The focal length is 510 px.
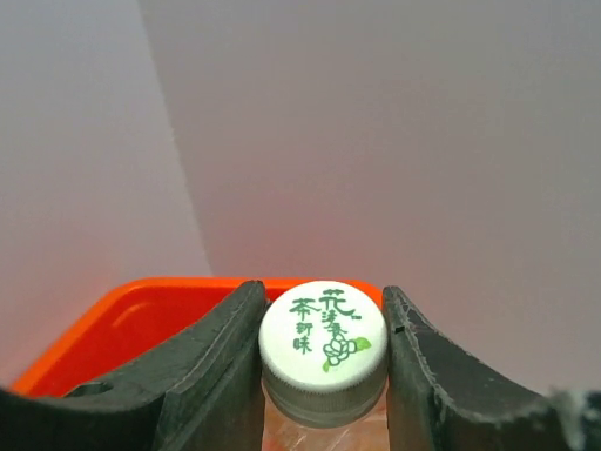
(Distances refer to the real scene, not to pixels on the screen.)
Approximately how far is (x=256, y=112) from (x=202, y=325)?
54.0cm

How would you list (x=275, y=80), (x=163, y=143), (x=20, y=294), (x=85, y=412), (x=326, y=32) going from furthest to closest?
(x=163, y=143)
(x=275, y=80)
(x=326, y=32)
(x=20, y=294)
(x=85, y=412)

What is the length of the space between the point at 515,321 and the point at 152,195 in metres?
0.488

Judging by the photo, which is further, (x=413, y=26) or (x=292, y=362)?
(x=413, y=26)

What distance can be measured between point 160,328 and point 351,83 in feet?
1.125

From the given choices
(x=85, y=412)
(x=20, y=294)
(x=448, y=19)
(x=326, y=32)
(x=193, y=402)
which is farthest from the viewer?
(x=326, y=32)

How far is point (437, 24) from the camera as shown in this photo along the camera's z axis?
0.509 metres

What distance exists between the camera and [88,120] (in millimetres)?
531

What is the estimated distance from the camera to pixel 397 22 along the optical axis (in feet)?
1.706

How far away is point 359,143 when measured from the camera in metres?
0.598

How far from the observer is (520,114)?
1.716ft

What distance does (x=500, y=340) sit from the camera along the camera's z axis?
26.10 inches

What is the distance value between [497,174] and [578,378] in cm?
31.6

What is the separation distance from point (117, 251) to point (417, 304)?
1.252 ft

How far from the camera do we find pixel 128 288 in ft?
1.829

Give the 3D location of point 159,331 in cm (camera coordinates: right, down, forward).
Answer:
(-15.4, 11.7, 57.0)

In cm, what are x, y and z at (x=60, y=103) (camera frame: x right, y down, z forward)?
(-22.4, -11.4, 49.7)

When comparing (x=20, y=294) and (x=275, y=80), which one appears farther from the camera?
(x=275, y=80)

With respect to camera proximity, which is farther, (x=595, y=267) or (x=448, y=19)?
(x=595, y=267)

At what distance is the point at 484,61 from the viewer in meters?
0.510

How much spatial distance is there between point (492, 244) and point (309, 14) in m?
0.341

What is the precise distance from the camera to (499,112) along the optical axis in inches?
20.83

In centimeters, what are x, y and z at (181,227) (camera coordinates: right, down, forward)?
(-15.7, 0.3, 69.1)
